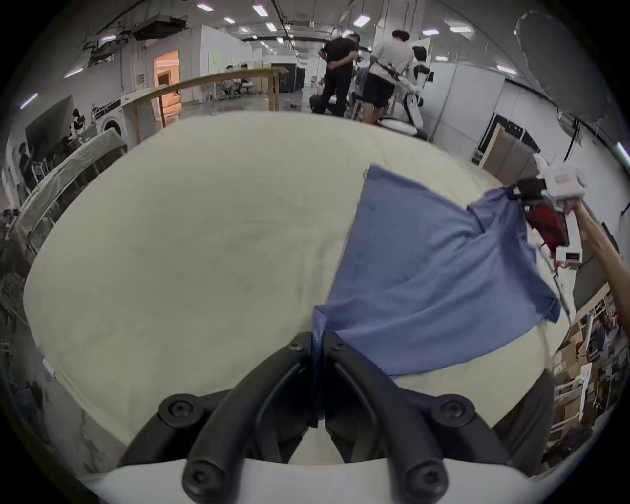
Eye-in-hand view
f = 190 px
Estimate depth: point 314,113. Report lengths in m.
2.844 meters.

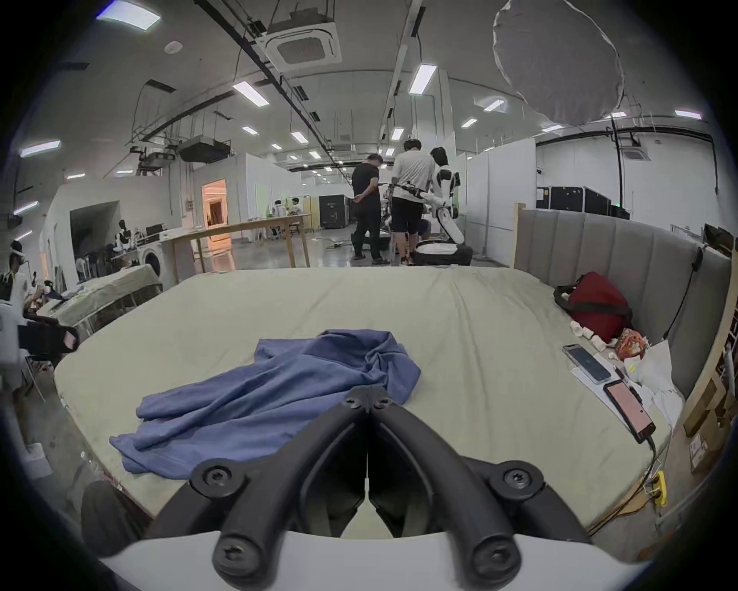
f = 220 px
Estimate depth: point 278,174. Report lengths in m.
7.106 meters.

